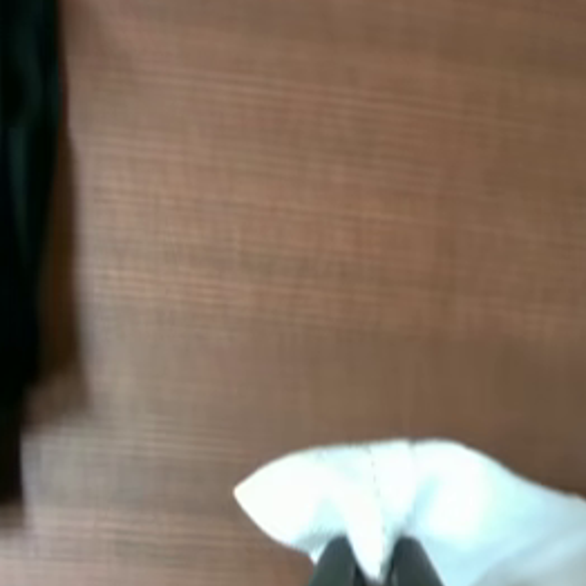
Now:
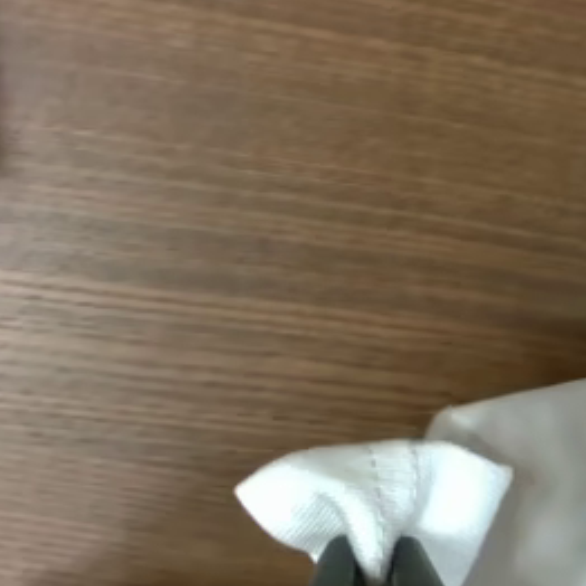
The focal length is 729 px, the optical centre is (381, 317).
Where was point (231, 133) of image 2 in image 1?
[289, 377]
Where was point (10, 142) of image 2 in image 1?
[101, 395]
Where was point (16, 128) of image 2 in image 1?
[107, 383]
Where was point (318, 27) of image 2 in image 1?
[360, 282]
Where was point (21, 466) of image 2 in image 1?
out of view
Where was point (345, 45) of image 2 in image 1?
[383, 296]
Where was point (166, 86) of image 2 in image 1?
[233, 340]
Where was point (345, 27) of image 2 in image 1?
[383, 281]
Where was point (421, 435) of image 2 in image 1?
out of view
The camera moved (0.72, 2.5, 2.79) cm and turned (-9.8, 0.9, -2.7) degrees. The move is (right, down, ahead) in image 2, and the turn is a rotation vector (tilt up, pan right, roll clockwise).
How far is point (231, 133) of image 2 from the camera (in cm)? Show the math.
Match in image 1: (289, 377)
Lens distortion: small
Corrected for the turn = (289, 377) rotated by (9.8, -0.9, 2.7) degrees = (277, 247)
Parallax in y = 247 - 133 = 114 px
Pixels from centre = 247 - 317 = -70 px
Depth = (focal length * move down - pixels from centre * move ahead) / parallax = (729 * 2.5 - (-70) * 2.79) / 114 = (1822.5 - (-195.3)) / 114 = 2017.8 / 114 = 17.7 cm
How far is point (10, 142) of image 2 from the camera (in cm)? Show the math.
Match in image 1: (101, 395)
Lens distortion: small
Corrected for the turn = (101, 395) rotated by (9.8, -0.9, 2.7) degrees = (88, 256)
Parallax in y = 256 - 142 = 114 px
Pixels from centre = 256 - 317 = -61 px
Depth = (focal length * move down - pixels from centre * move ahead) / parallax = (729 * 2.5 - (-61) * 2.79) / 114 = (1822.5 - (-170.19)) / 114 = 1992.69 / 114 = 17.5 cm
